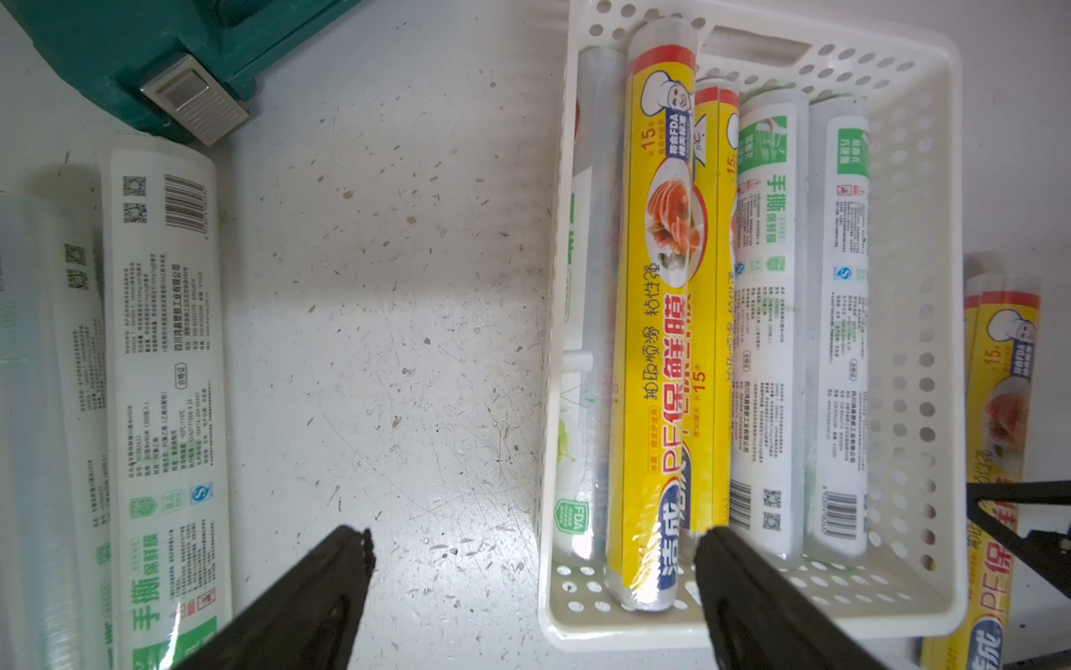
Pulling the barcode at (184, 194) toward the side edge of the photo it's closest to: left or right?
Left.

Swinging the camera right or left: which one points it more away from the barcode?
Right.

